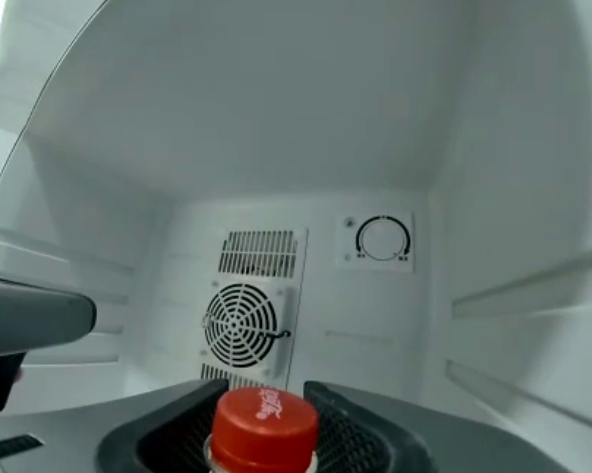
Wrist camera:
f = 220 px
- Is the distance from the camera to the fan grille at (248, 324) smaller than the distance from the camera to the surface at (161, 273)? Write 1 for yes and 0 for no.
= 1
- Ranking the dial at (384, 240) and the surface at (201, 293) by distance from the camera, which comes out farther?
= surface at (201, 293)
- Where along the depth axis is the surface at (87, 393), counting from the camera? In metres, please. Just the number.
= 0.164
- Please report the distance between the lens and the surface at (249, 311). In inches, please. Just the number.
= 8.1
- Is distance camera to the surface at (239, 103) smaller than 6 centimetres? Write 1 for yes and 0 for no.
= 0
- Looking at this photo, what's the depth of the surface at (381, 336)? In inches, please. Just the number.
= 6.6
